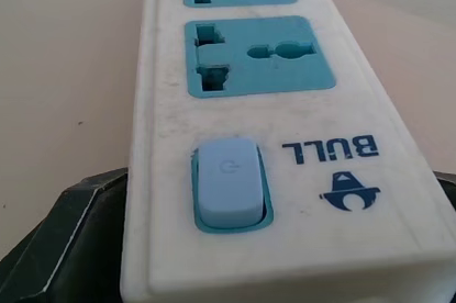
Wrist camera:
how wide the blue switch is? Answer in centimetres. Roughly is fine.
=> 1 cm
Tell me the distance from the viewpoint to the blue switch. Answer in centimetres. Roughly is fine.
=> 7 cm
